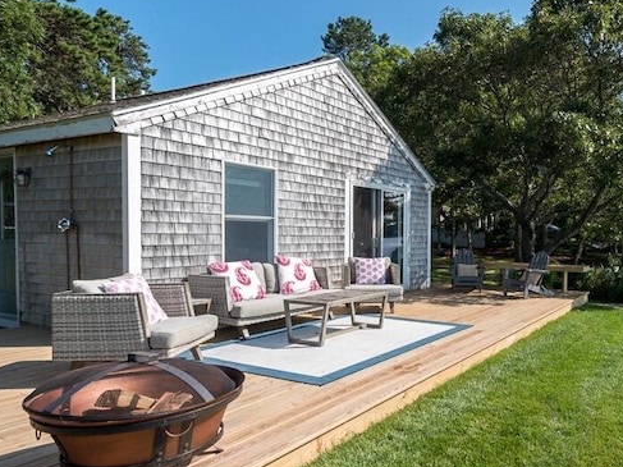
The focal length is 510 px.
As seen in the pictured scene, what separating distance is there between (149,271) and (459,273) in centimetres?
646

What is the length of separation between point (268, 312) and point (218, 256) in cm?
107

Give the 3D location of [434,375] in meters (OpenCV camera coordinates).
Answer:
(1.00, 1.16, 4.13)

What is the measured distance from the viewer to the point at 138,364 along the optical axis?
2.32m

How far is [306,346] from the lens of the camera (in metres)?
5.09

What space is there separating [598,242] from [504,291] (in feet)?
42.5

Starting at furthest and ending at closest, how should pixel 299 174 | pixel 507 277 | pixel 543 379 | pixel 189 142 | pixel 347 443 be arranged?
1. pixel 507 277
2. pixel 299 174
3. pixel 189 142
4. pixel 543 379
5. pixel 347 443

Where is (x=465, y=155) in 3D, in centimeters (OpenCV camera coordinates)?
(334, -170, 1098)

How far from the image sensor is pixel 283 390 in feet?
12.0

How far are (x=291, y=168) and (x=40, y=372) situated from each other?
4195 millimetres

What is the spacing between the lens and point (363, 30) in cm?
3233

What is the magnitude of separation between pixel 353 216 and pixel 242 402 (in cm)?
560

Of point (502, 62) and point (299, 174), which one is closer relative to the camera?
point (299, 174)

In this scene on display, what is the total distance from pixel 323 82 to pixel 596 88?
601 cm

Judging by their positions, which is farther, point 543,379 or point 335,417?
point 543,379

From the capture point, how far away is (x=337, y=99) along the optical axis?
27.1ft

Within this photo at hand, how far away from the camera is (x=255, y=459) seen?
247 cm

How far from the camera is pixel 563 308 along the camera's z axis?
8.29 metres

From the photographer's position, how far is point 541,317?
7.17m

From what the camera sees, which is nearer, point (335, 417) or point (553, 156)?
point (335, 417)

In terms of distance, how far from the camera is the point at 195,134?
5.86m

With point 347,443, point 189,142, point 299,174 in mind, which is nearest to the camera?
point 347,443

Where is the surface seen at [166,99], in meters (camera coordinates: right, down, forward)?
(-1.58, -1.47, 5.58)
